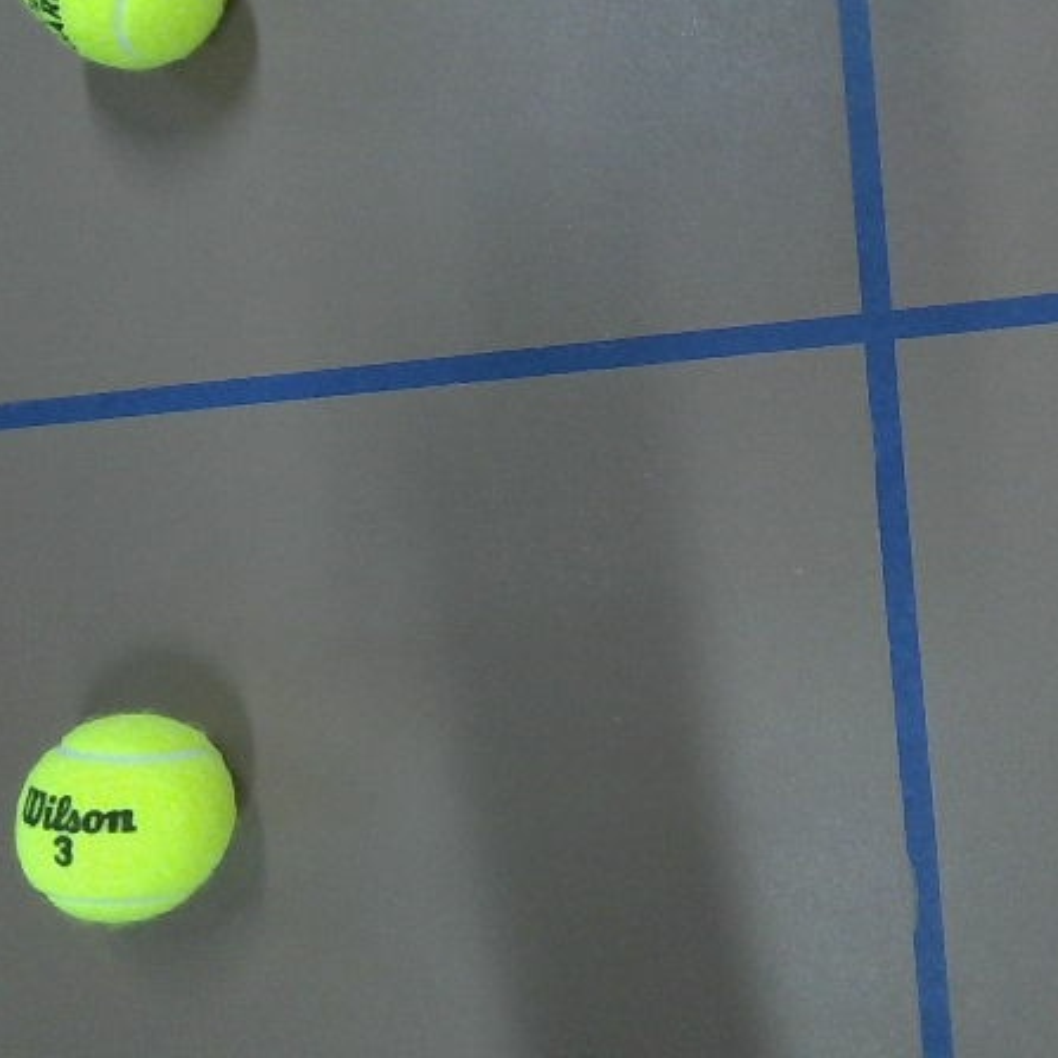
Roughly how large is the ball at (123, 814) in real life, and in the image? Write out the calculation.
True span ≈ 6.5 cm
Edge pixels: (57, 748), (198, 889)
Apparent span = √((198 - 57)² + (889 - 748)²) = 199 px
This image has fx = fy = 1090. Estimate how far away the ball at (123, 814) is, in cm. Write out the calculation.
Distance = focal length · true span / apparent span = 1090 · 6.5 / 199 = 35.6 cm
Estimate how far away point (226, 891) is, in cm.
40.7
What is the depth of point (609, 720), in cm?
38.8
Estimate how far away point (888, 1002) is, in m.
0.376
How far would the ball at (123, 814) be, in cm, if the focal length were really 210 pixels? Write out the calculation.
Distance = focal length · true span / apparent span = 210 · 6.5 / 199 = 6.9 cm
